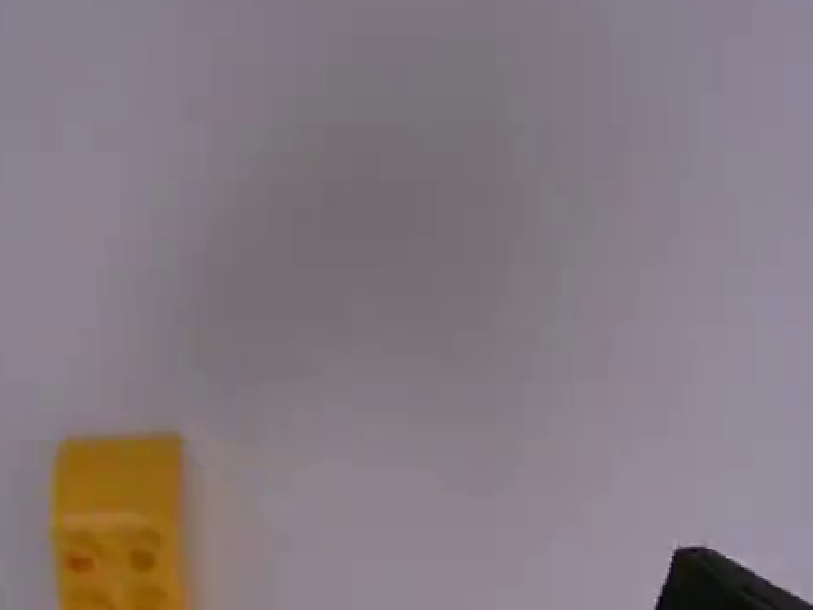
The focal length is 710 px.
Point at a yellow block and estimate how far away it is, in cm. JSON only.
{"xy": [116, 504], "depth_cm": 17.4}
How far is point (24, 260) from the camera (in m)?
0.18
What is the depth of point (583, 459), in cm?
19.7
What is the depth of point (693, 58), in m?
0.17
